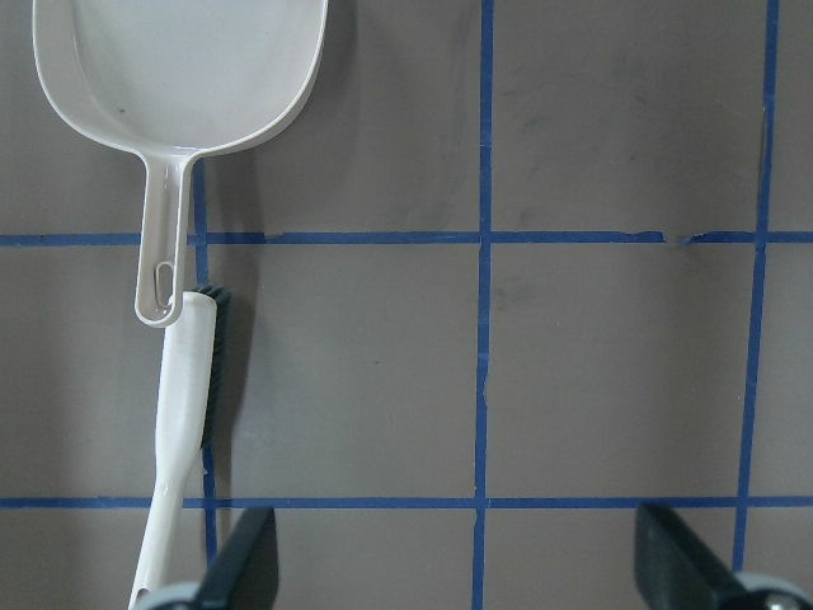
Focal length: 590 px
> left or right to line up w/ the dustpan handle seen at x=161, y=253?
left
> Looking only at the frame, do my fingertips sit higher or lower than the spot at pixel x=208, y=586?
higher
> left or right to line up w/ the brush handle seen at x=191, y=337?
left
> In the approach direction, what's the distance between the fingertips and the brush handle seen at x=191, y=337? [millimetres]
306
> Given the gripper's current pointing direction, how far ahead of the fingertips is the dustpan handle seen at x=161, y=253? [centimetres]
28.1
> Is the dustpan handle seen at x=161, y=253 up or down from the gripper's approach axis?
up
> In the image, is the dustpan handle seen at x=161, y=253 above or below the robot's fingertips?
above
